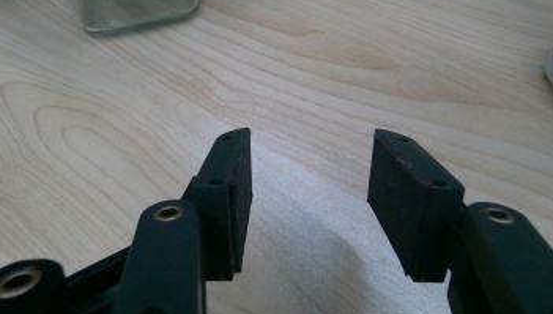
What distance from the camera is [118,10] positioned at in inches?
7.35

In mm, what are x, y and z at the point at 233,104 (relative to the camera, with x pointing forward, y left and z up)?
(161, 20, 25)

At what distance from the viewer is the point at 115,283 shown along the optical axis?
67 millimetres

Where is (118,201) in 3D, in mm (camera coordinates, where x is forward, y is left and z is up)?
(133, 60, -17)

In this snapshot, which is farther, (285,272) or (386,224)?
(285,272)

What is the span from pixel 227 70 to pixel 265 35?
35mm

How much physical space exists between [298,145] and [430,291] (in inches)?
2.85

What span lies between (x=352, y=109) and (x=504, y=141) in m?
0.07

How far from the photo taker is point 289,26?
0.20 meters

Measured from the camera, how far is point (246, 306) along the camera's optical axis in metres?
0.11

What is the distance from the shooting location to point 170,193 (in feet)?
0.44

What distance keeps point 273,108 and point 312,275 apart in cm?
7.8

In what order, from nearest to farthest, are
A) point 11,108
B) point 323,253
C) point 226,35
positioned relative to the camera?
point 323,253, point 11,108, point 226,35

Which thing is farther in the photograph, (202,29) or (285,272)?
(202,29)

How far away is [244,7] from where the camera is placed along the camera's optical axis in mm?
211

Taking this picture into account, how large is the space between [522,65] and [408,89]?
0.07 m

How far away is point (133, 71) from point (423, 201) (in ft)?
0.52

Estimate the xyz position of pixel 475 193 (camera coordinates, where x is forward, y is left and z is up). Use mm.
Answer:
(132, -78, -14)

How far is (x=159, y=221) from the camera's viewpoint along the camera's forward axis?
0.218 ft

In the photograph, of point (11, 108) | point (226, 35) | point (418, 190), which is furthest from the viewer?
point (226, 35)

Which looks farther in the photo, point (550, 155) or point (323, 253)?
point (550, 155)

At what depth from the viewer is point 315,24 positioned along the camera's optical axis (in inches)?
7.82

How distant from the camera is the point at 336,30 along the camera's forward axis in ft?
0.64
